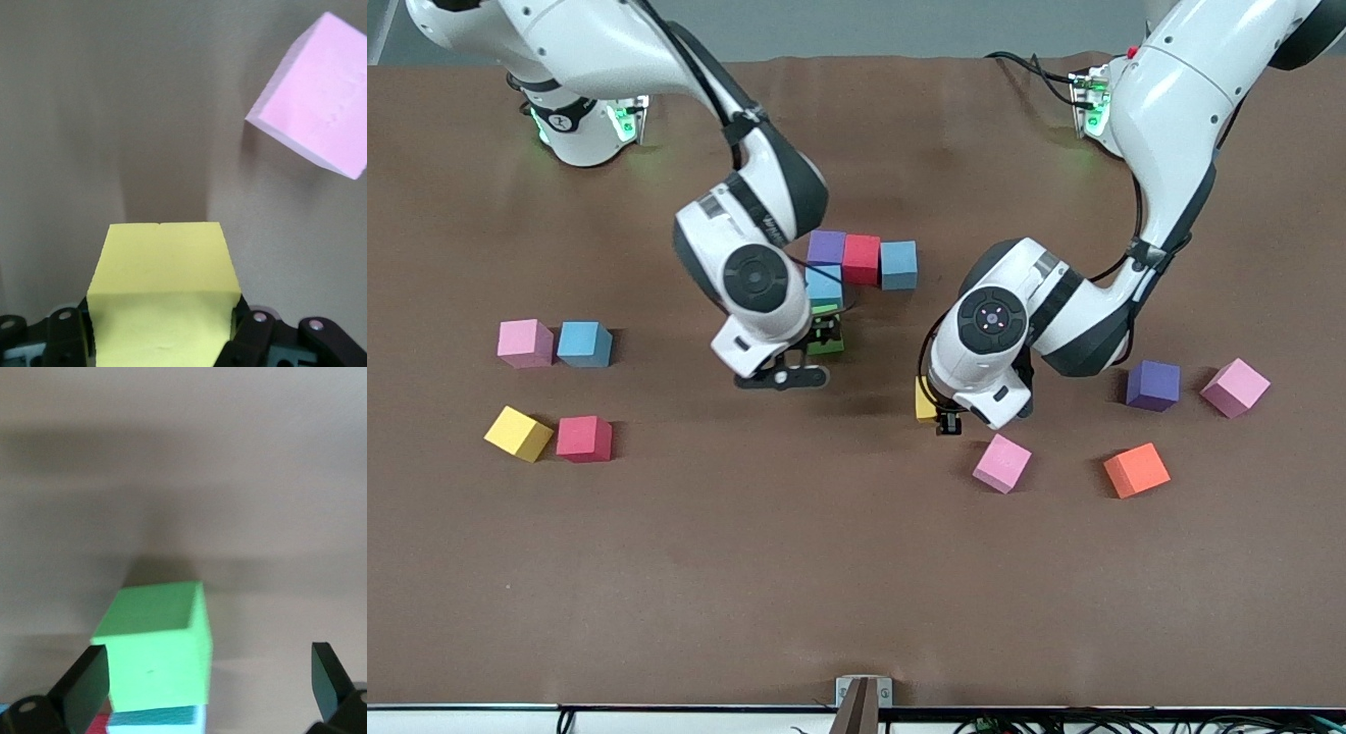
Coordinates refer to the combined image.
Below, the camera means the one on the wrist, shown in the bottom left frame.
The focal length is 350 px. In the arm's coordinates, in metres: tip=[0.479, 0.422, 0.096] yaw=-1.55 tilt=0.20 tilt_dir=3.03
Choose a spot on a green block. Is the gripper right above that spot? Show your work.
Green block: pixel (160, 652)
Where the gripper would land: (221, 562)
Offset right in the picture: about -0.035 m
Offset up in the picture: about -0.030 m
Picture right, in the arm's axes = (cos(yaw), sin(yaw)) = (cos(-1.55), sin(-1.55)) = (0.021, -1.000)
Picture up, in the arm's axes = (-sin(yaw), cos(yaw)) = (1.000, 0.021)
Move = offset right * picture right + offset up * picture up = -0.035 * (0.021, -1.000) + (-0.030) * (1.000, 0.021) = (-0.031, 0.034) m
Goal = tip + move = (0.479, 0.422) + (-0.031, 0.034) = (0.448, 0.456) m
Distance to move = sqrt((-0.031)^2 + 0.034^2) = 0.046 m
Lined up (within 0.02 m)? 0.046 >= 0.02, so no
